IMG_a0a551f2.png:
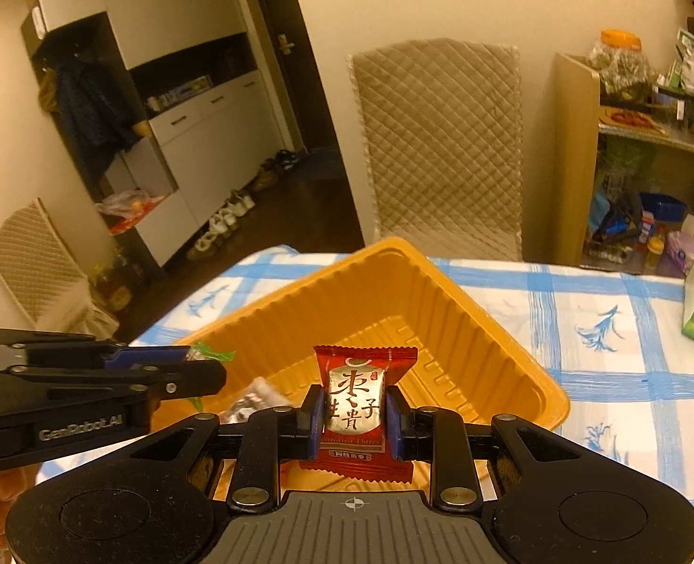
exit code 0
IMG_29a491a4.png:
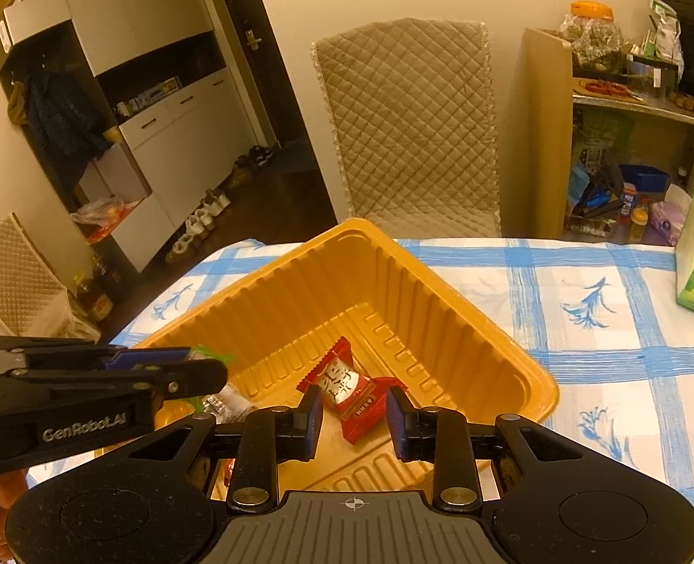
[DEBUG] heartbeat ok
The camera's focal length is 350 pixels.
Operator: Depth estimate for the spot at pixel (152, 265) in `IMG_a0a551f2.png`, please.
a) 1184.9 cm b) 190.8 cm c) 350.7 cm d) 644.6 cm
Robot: b
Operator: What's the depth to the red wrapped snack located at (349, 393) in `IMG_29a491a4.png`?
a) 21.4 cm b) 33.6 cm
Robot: a
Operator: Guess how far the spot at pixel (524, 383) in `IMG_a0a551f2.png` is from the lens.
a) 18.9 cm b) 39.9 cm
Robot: a
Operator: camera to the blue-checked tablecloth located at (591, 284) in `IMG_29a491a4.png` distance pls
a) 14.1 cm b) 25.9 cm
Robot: b
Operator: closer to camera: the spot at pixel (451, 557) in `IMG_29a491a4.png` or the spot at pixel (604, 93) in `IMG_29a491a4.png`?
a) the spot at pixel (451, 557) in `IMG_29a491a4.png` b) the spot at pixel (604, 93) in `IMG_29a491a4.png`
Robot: a
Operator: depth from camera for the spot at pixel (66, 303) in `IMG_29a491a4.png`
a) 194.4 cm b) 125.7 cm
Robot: b
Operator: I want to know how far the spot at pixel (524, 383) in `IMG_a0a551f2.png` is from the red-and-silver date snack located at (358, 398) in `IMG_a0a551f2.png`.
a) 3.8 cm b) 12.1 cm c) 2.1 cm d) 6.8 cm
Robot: b
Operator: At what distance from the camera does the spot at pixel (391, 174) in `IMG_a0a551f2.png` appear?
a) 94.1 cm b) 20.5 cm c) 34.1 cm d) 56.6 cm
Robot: a
